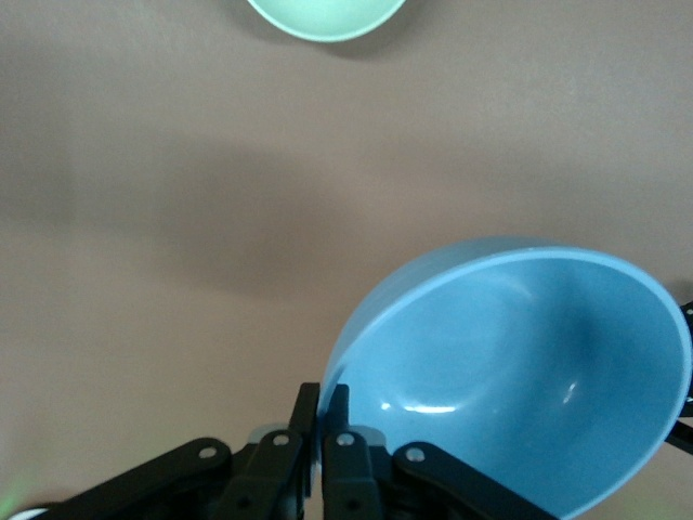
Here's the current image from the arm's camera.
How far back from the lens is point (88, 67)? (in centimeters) The depth is 33.5cm.
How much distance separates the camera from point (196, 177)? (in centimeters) I'd estimate 37.1cm.
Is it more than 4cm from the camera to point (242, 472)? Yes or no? yes
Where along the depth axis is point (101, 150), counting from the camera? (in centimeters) It's about 36.0cm away.
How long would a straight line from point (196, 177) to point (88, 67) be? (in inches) That's roughly 4.6in.
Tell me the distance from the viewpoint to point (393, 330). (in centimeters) Roughly 18.4cm.
